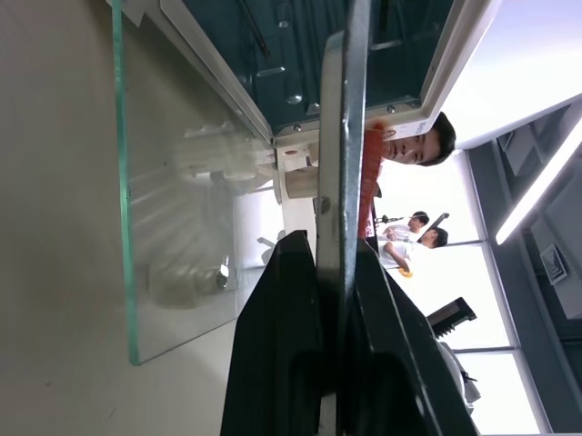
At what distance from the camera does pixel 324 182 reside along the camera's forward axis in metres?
0.063

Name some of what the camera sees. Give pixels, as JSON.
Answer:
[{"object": "open glass door", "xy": [173, 182]}]

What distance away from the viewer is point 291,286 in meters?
0.066

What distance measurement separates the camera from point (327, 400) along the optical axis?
0.064 metres

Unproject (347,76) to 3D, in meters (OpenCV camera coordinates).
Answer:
(0.010, -0.024, 0.061)

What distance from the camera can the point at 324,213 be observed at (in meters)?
0.063

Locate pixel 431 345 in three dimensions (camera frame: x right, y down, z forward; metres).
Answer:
(0.024, 0.022, 0.061)

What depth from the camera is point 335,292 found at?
2.57 inches

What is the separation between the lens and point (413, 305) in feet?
0.220

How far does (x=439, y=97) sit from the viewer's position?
327 mm

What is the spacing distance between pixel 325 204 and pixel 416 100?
33.0cm

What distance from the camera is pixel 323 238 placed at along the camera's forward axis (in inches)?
2.56
